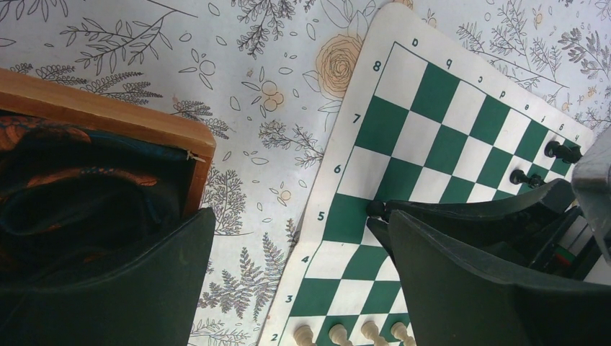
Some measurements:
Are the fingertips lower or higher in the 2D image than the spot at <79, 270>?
Higher.
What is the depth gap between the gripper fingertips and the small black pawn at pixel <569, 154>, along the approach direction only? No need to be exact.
13 centimetres.
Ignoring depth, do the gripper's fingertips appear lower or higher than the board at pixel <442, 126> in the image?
Lower.
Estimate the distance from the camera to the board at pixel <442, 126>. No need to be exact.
25 centimetres.
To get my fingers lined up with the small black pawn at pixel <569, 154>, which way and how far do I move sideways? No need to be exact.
27 centimetres to the right.
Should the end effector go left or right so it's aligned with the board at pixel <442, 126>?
Right.
